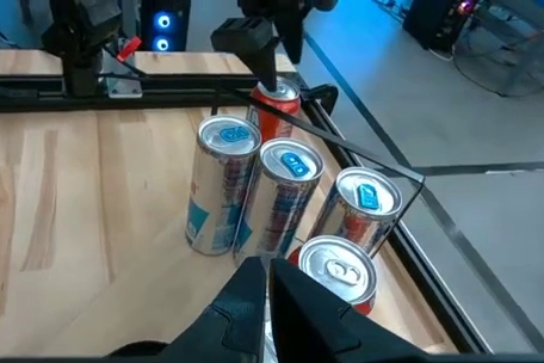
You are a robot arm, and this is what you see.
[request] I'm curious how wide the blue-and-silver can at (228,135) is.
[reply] 4.8 centimeters
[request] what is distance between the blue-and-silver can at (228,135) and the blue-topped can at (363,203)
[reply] 11.9 centimeters
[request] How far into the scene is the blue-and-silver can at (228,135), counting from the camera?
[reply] 31.7 centimeters
